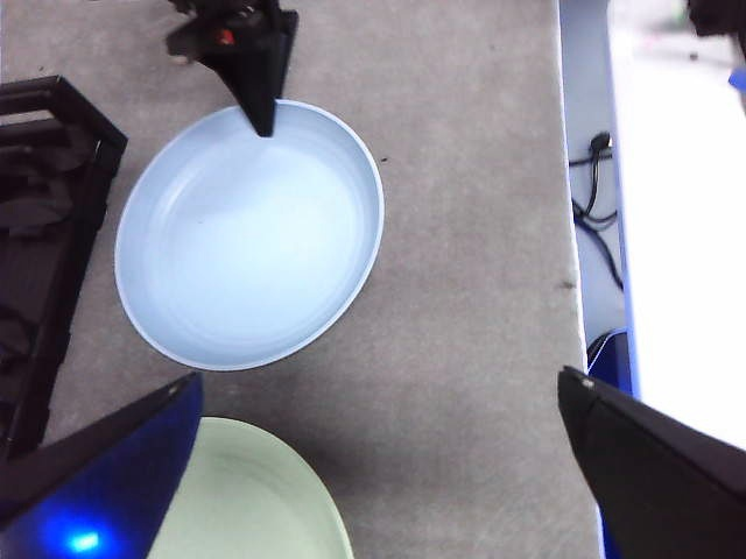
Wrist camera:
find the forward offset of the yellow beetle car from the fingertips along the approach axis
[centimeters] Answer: No yellow beetle car visible.
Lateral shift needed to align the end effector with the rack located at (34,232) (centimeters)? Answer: left by 28.2
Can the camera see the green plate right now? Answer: Yes.
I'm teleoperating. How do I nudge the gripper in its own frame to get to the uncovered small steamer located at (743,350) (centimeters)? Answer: Uncovered small steamer not visible.
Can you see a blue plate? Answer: Yes.
